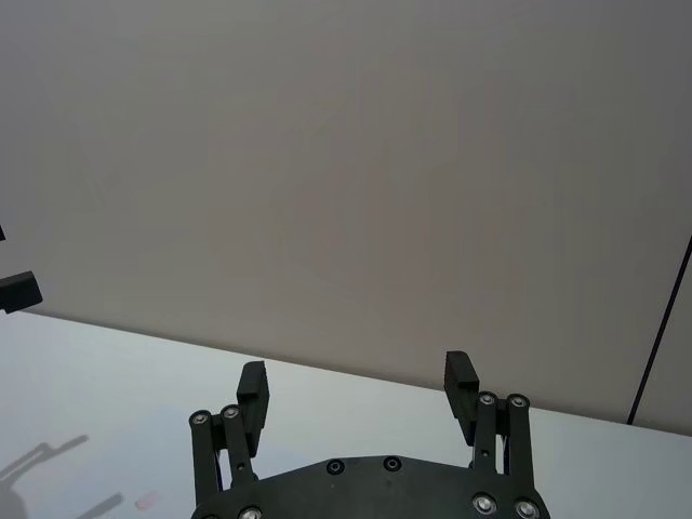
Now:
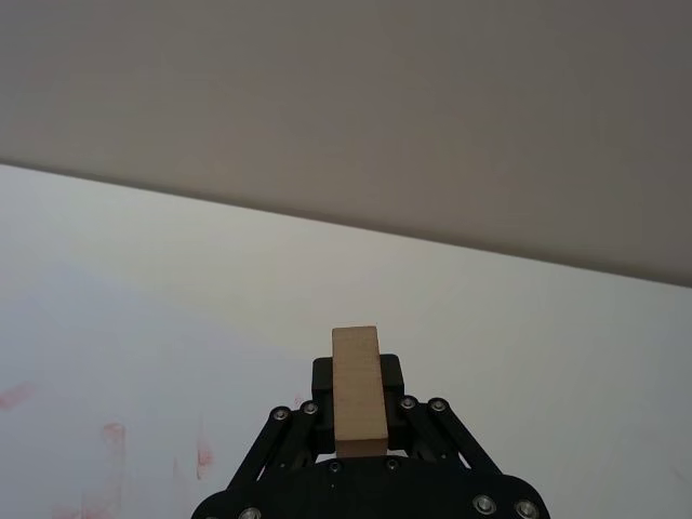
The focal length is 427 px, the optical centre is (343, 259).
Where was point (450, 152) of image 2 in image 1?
[431, 328]
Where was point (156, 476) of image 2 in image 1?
out of view
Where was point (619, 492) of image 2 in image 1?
out of view
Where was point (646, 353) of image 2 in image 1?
[570, 464]
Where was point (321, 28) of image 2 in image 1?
[351, 254]
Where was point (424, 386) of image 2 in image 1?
hidden
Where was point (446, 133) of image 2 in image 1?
[428, 316]
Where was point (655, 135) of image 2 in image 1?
[552, 322]
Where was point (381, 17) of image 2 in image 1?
[388, 252]
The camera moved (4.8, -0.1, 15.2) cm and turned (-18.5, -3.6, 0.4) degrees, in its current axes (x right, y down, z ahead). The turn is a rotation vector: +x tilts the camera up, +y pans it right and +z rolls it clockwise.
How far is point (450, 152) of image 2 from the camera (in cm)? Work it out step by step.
Same point in image 1: (431, 328)
Lens distortion: small
Without the rotation = (431, 328) rotated by (18.5, 3.6, -0.4) degrees = (460, 188)
Parallax in y = 188 - 152 = 36 px
Pixels from centre = 188 - 259 = -71 px
Depth = (focal length * move down - pixels from centre * move ahead) / parallax = (427 * (-0.1) - (-71) * 15.2) / 36 = (-42.7 - (-1079.2)) / 36 = 1036.5 / 36 = 28.8 cm
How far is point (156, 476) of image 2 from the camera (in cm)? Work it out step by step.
Same point in image 1: out of view, so can't triangulate
Depth ~ 21.1 cm
